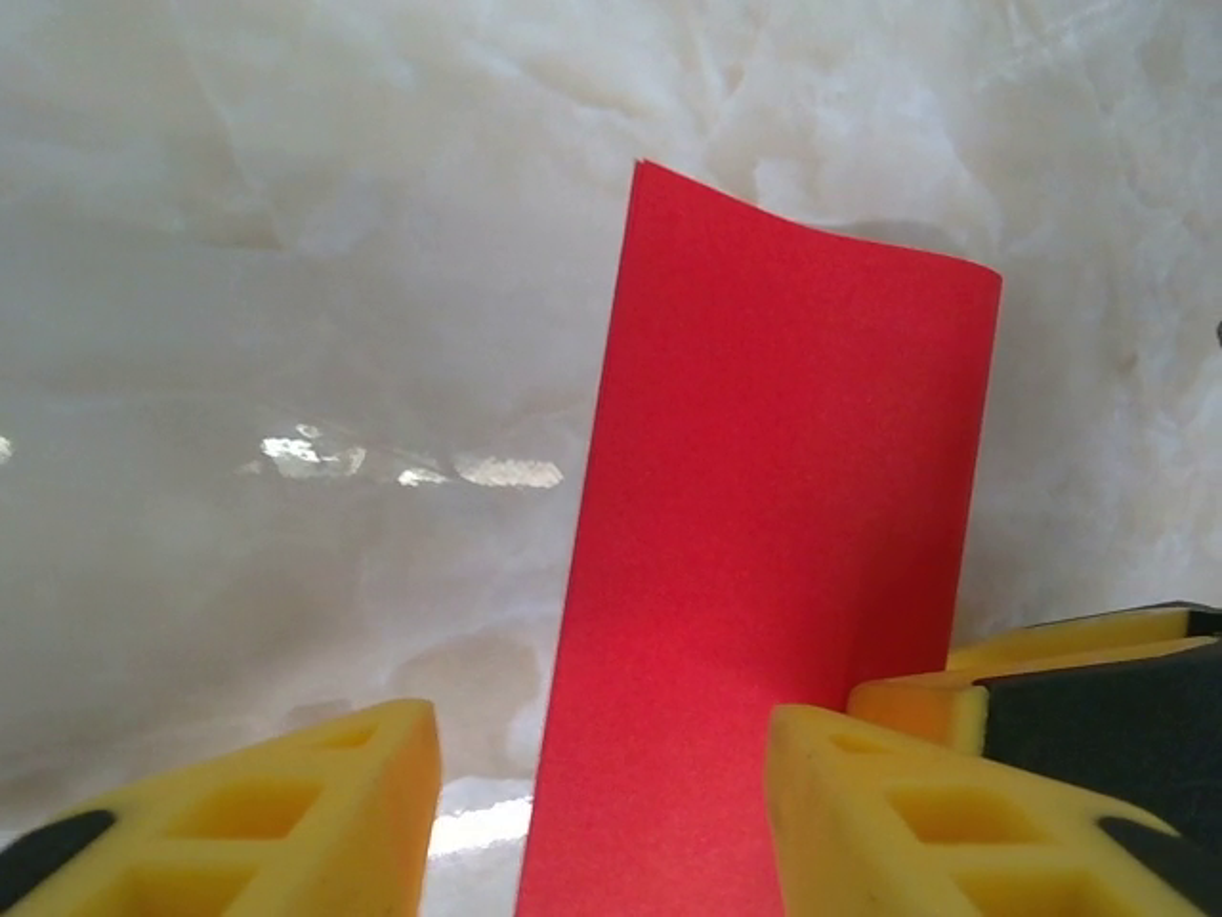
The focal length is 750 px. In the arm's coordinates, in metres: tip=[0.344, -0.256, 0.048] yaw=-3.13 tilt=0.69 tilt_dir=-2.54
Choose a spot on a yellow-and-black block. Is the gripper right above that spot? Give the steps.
Yellow-and-black block: at (1098, 692)
Where the gripper would land: (488, 660)
Error right in the picture ~ 0.056 m
Error up in the picture ~ 0.004 m
Picture right, in the arm's axes = (cos(yaw), sin(yaw)) = (cos(-3.13), sin(-3.13)) = (-1.000, -0.012)
Picture up, in the arm's axes = (-sin(yaw), cos(yaw)) = (0.012, -1.000)
Move = error right * picture right + error up * picture up = 0.056 * (-1.000, -0.012) + 0.004 * (0.012, -1.000) = (-0.056, -0.005) m
New position = tip + move = (0.344, -0.256) + (-0.056, -0.005) = (0.288, -0.261) m
Distance to move = sqrt((-0.056)**2 + (-0.005)**2) = 0.056 m
Lined up (within 0.02 m)? 0.056 >= 0.02, so no
